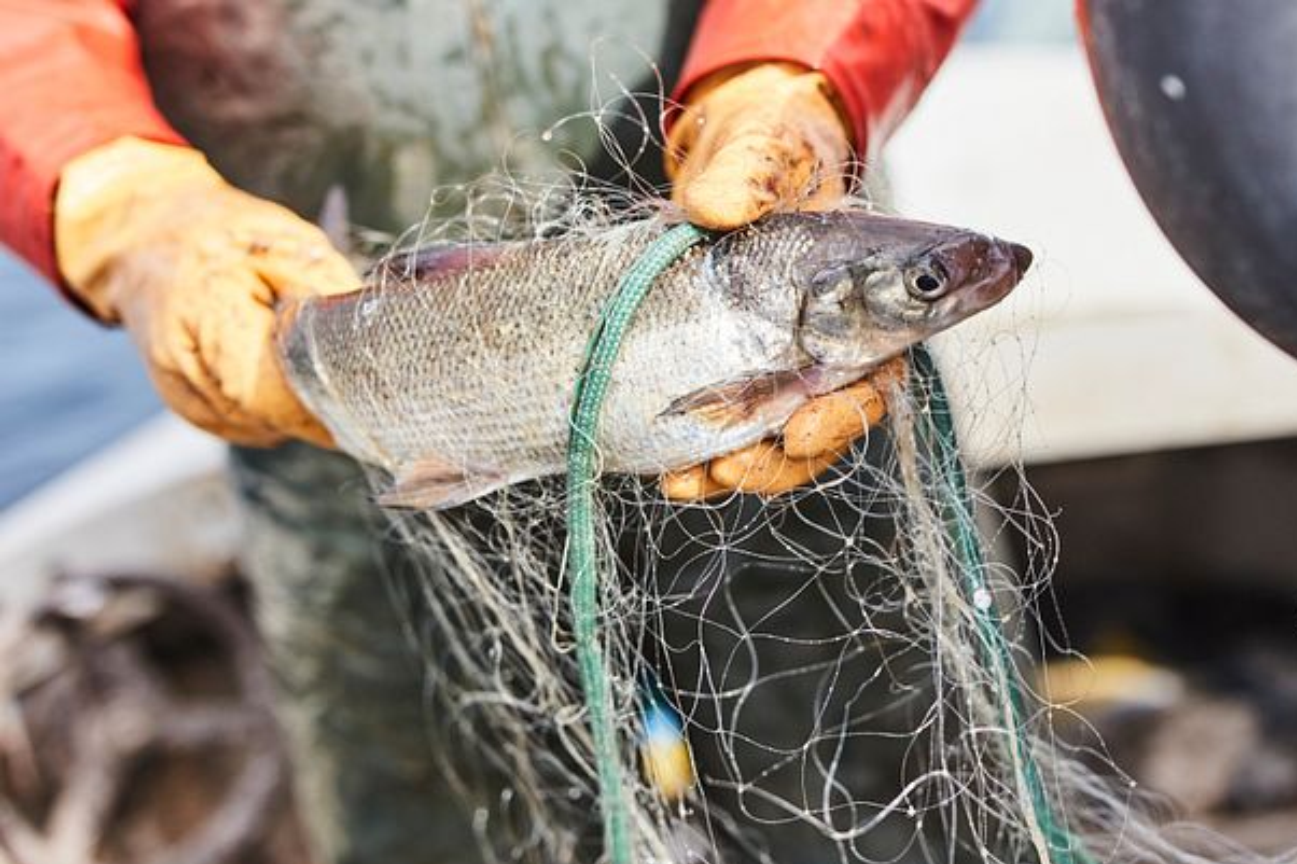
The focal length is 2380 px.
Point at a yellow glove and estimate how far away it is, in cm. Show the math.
Pixel: (744, 184)
Edge pixels: (757, 67), (787, 490)
Apparent span = √((787 - 757)² + (490 - 67)²) = 424 px
Actual span ≈ 18.0 cm
Distance = focal length × actual span / apparent span = 2380 × 18.0 / 424 = 101.0 cm
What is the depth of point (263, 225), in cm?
110.1
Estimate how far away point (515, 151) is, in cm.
121.2
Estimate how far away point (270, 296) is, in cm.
109.8
